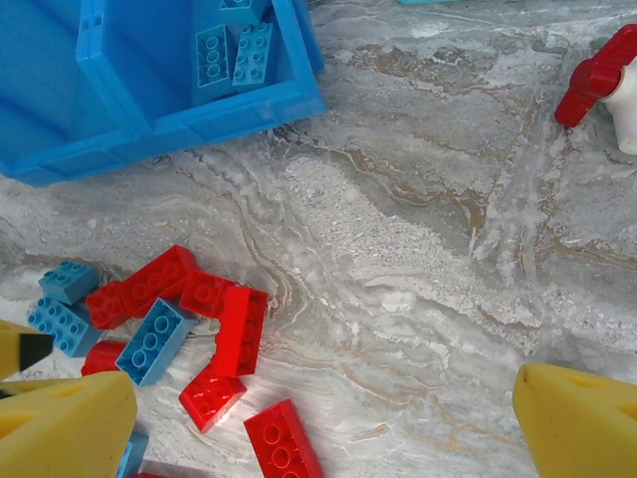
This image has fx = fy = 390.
With the camera unmoved, the horizontal direction the light blue brick seen at (70, 283) must move in to be centred is right.
Best lateral move for the gripper to clear the blue tray seen at (113, 107): right.
the on-screen vertical direction for getting the blue tray seen at (113, 107) to the light blue brick seen at (70, 283) is down
